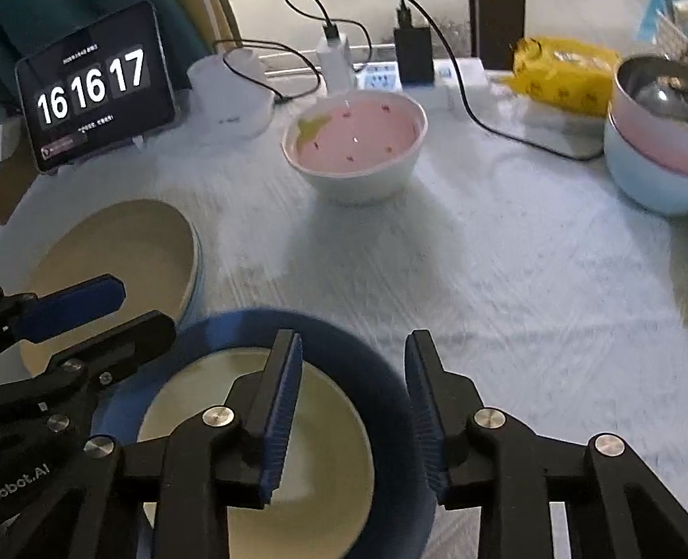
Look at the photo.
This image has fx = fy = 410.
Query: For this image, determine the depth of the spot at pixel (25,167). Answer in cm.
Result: 45.9
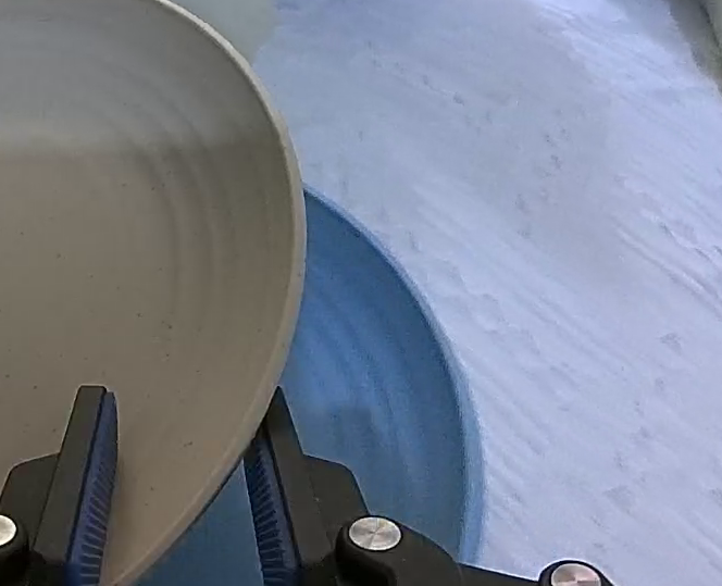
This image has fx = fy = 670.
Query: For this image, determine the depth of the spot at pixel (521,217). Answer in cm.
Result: 22.6
